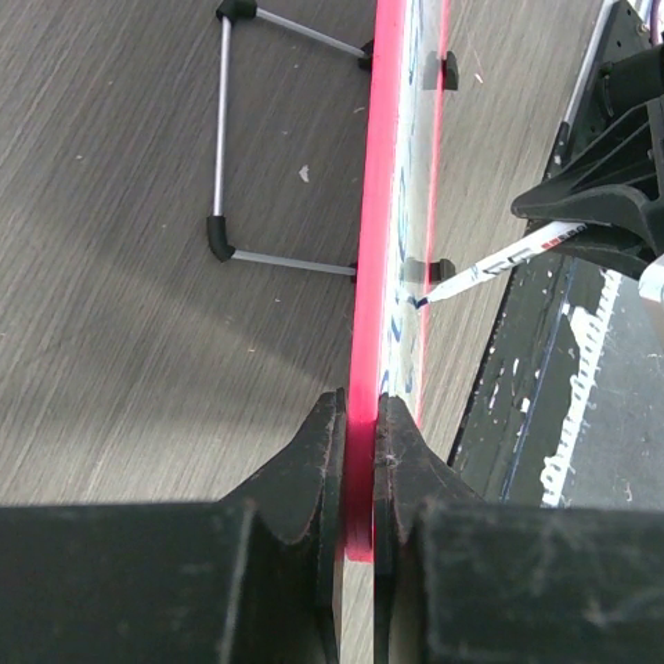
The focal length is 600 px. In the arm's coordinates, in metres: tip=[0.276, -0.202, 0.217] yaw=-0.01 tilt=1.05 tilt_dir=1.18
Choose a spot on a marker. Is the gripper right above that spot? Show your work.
Marker: pixel (554, 231)
Where the gripper would land: (152, 390)
Gap right in the image ≈ 0.144 m
Gap up in the image ≈ 0.075 m
Image right, in the arm's axes = (cos(yaw), sin(yaw)) = (cos(-0.01), sin(-0.01)) = (1.000, -0.010)
Image up, in the arm's axes = (-sin(yaw), cos(yaw)) = (0.010, 1.000)
Move = gap right × image right + gap up × image up = 0.144 × (1.000, -0.010) + 0.075 × (0.010, 1.000) = (0.145, 0.074) m
Target = tip + move = (0.276, -0.202) + (0.145, 0.074) = (0.421, -0.128) m
Distance to move = √(0.145² + 0.074²) = 0.163 m
Lined up (within 0.02 m)? 0.163 ≥ 0.02, so no
